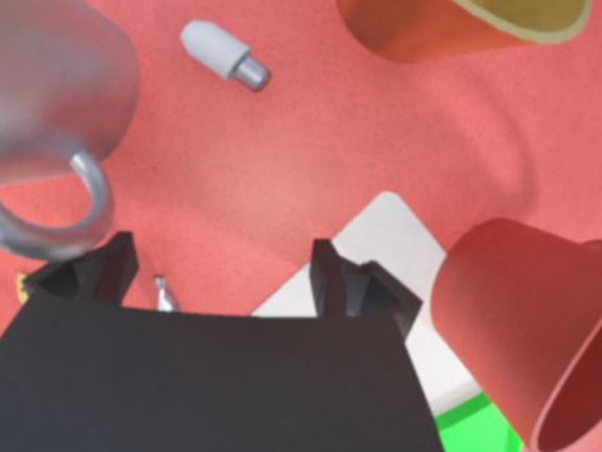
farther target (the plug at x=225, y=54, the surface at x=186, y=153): surface at x=186, y=153
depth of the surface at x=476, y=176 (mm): 148
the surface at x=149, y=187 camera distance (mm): 137
